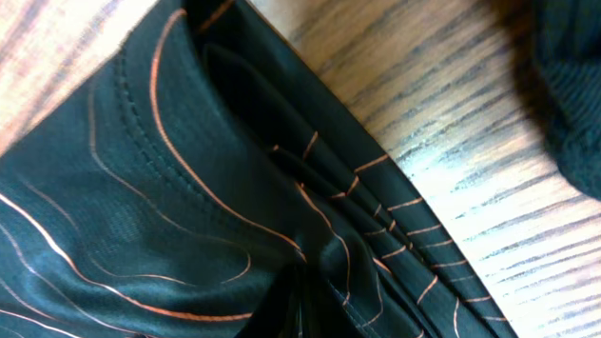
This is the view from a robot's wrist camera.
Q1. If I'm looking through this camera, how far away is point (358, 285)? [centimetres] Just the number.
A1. 9

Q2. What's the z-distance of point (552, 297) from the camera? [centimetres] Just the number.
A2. 9

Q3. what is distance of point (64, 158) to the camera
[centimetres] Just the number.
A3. 8

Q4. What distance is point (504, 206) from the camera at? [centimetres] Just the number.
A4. 8

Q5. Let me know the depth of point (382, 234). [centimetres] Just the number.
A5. 8

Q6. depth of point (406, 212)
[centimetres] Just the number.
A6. 8

